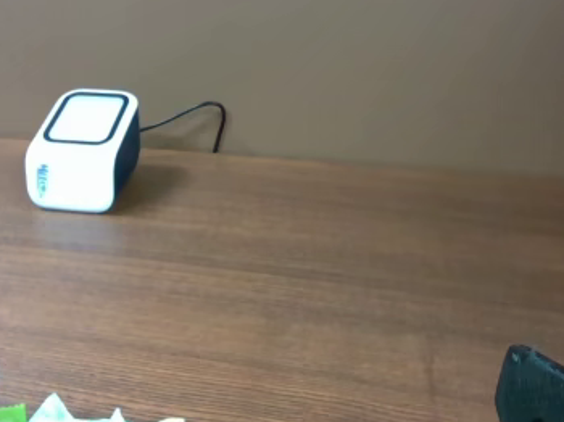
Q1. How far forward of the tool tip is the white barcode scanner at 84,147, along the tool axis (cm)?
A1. 38.5

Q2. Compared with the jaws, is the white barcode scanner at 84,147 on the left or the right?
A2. left

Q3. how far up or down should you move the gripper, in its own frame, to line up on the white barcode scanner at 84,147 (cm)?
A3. 10.7 down

